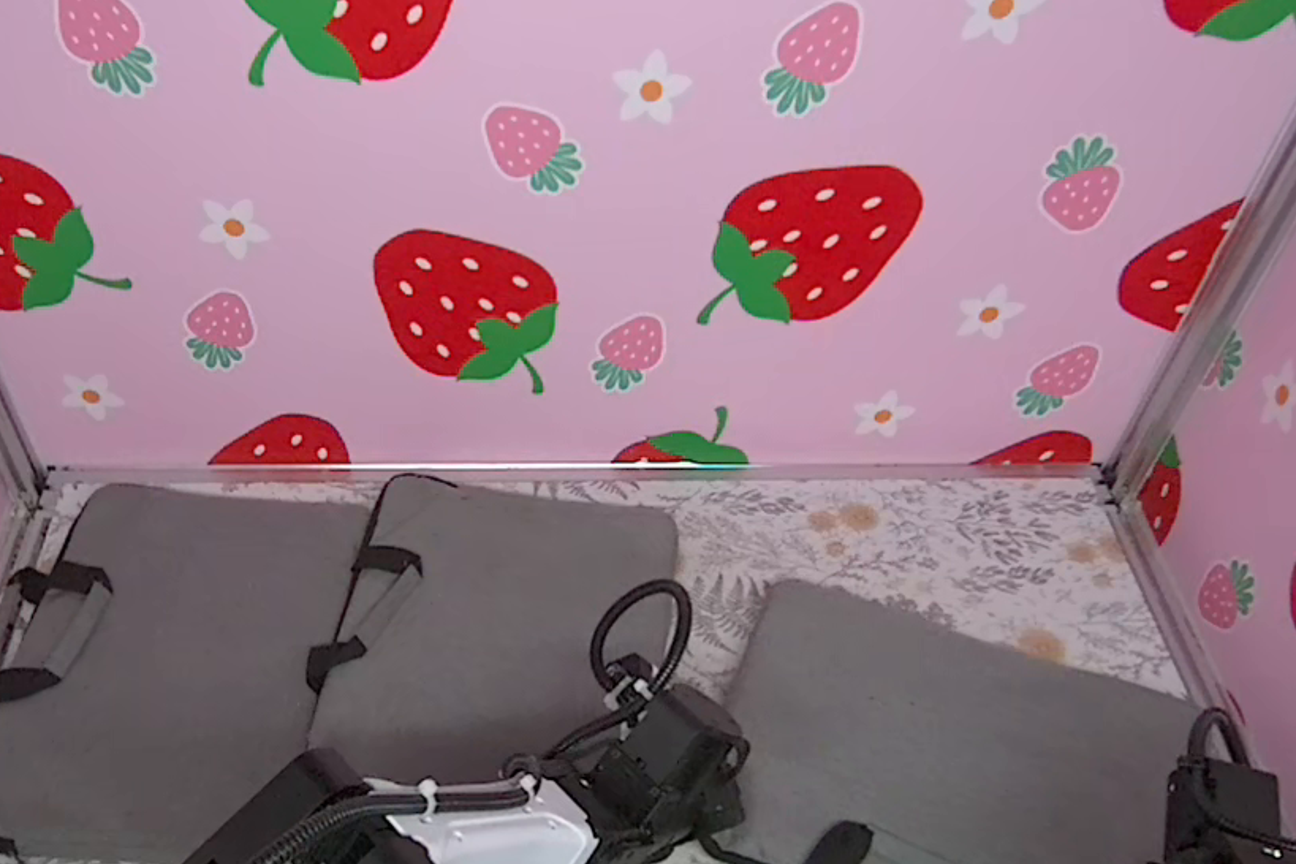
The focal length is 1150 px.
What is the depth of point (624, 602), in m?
0.842
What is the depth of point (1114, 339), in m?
1.148
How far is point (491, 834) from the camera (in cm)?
61.3
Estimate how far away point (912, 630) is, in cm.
108.4
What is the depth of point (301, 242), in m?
1.076
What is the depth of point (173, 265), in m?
1.086
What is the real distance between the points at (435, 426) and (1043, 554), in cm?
63.7
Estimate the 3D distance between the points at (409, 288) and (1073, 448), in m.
0.746
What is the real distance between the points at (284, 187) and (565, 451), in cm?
41.3
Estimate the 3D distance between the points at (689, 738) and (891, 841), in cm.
27.8
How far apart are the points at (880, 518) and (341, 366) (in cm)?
58.1
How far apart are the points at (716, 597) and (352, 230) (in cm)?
48.9
